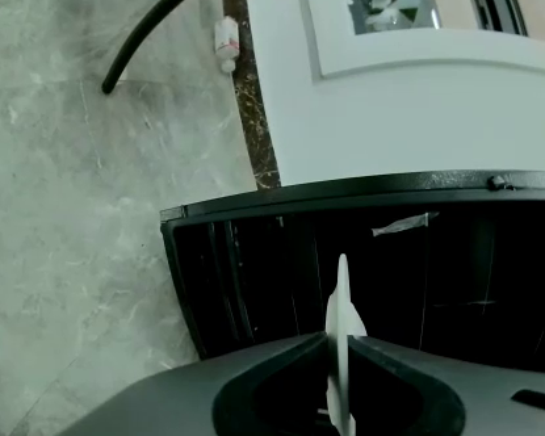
What's the camera depth reading for point (420,192)? Answer: 16.2 cm
What distance separates point (427,158) from the camera? Answer: 39.8 cm
Tell which is farther away: point (267,107) or point (481,134). Answer: point (267,107)
Does point (210,160) lie beyond 40 cm of the camera? (yes/no) Answer: yes
What's the z-distance of point (373,176) from the camera? Answer: 18.7 cm
From the camera, how far is point (405,177)? Answer: 17.0 cm
